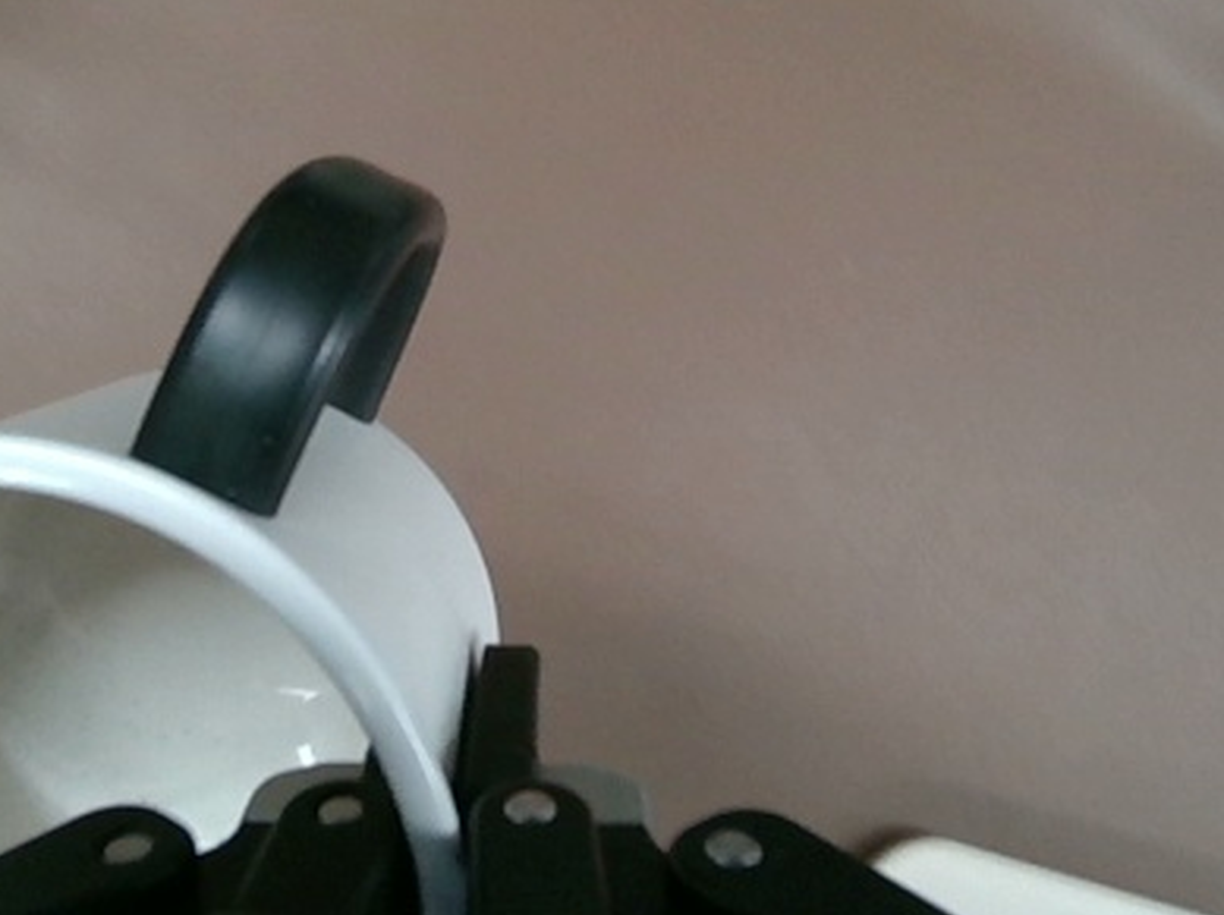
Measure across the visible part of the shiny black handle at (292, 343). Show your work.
Actual span ≈ 3.9 cm
Opposite edges: (220, 494), (376, 171)
Span in pixels = sqrt((376 - 220)^2 + (494 - 171)^2) = 359 px
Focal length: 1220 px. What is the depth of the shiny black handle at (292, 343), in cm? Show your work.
Depth = focal length * actual span / span in pixels = 1220 * 3.9 / 359 = 13.3 cm
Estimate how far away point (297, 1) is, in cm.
48.4
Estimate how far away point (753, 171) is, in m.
0.51
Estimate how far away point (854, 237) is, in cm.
51.6
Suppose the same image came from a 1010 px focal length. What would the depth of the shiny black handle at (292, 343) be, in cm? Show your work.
Depth = focal length * actual span / span in pixels = 1010 * 3.9 / 359 = 11.0 cm
